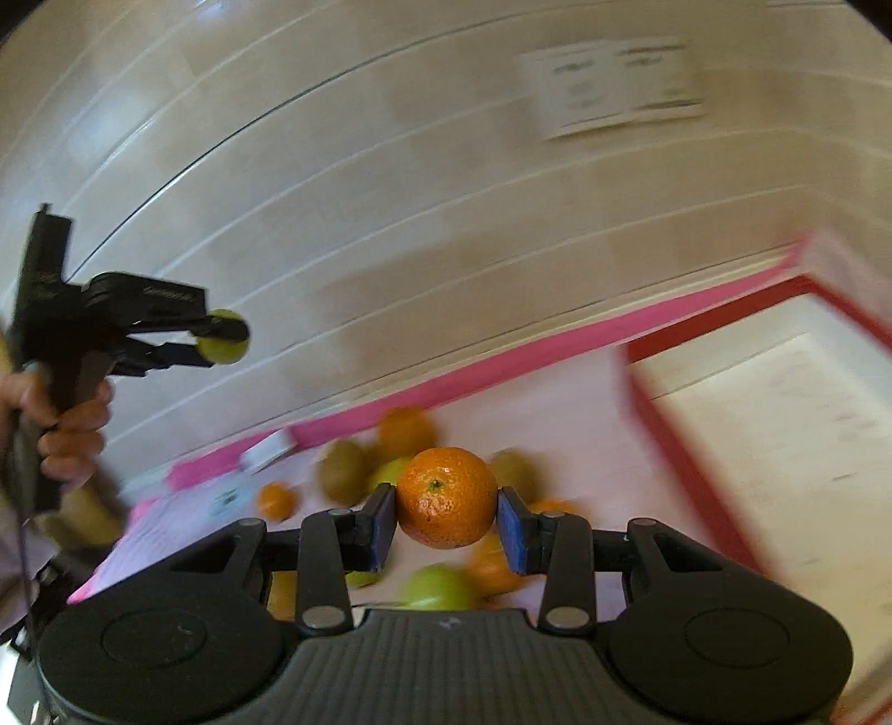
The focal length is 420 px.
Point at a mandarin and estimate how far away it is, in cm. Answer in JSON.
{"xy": [446, 498], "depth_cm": 12.7}
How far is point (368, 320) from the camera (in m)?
0.428
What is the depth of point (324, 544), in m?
0.082
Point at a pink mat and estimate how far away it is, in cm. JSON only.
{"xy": [558, 424], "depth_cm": 35.3}
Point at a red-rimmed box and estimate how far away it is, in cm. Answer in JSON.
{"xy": [692, 480], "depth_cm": 21.4}
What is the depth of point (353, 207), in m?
0.356
